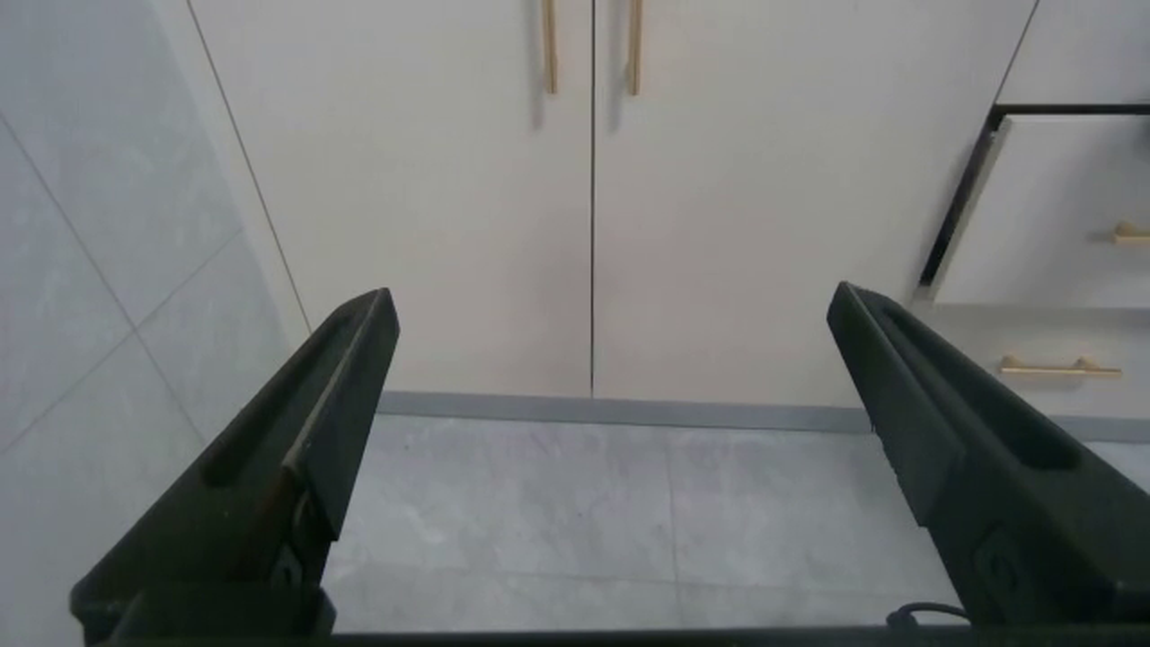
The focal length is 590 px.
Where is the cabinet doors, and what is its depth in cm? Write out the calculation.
Position in the image: (755, 162)
Endpoints: (597, 203), (947, 203)
Span in pixels = 947 − 597 = 350 px
Actual span ≈ 40.3 cm
Depth = focal length × actual span ÷ span in pixels = 590 × 40.3 ÷ 350 = 67.9 cm
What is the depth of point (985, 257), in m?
0.712
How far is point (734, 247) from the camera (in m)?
0.722
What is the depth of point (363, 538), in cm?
85.7
